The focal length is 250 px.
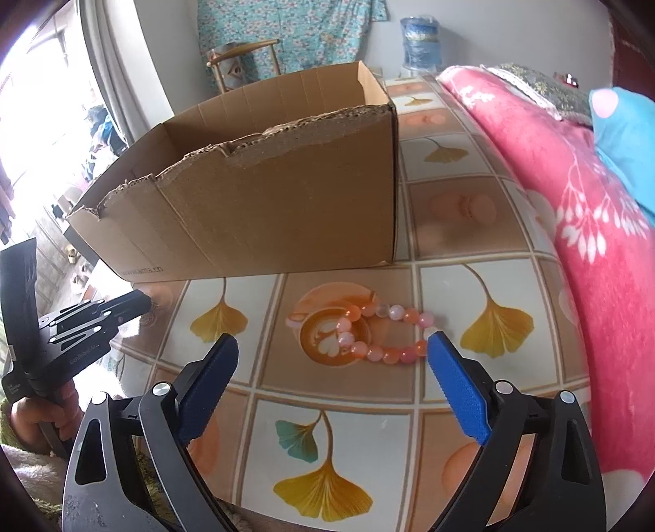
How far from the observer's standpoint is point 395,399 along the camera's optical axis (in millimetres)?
123

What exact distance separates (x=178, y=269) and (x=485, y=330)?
0.780ft

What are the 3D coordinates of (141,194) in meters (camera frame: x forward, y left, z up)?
(0.119, 0.123, 0.047)

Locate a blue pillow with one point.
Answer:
(626, 139)

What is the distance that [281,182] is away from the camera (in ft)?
0.40

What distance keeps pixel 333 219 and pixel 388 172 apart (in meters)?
0.04

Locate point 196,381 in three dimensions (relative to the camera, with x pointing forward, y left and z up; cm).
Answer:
(7.3, 4.9, -4.0)

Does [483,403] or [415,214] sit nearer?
[483,403]

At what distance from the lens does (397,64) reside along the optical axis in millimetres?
1266

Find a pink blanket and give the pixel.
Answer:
(573, 205)

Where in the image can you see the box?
[266,213]

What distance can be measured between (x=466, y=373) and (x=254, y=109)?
0.34 m

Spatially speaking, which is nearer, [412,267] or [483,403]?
[483,403]

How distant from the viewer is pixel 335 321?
15.9 centimetres

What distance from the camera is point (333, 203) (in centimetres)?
13.2

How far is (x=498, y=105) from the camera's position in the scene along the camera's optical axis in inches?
11.53

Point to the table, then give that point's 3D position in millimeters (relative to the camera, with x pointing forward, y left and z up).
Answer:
[328, 413], at (124, 4, -80)

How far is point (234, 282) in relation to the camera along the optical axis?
0.629 feet

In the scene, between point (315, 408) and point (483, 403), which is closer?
point (483, 403)

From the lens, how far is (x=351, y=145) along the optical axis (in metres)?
0.10
